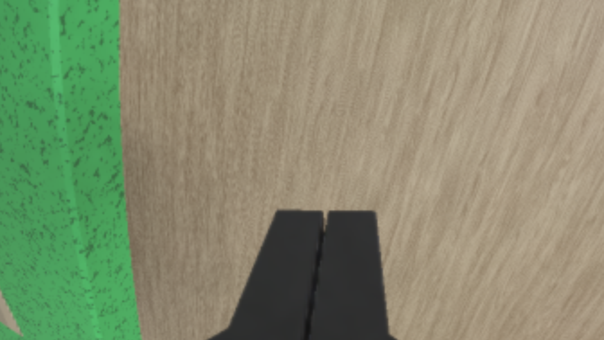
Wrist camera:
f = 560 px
How much farther from the camera is the spot at pixel 241,245 than the spot at pixel 338,117? The difference in camera distance, the spot at pixel 241,245 minus the spot at pixel 338,117, is 35.3 cm.
How much farther from the camera is the spot at pixel 195,198 than the spot at pixel 76,339? The difference in camera distance, the spot at pixel 195,198 minus the spot at pixel 76,339, is 127.2 cm.
How far off is the spot at pixel 453,47 from whoever took this picture? The depth of the spot at pixel 453,47 is 97.5 cm.
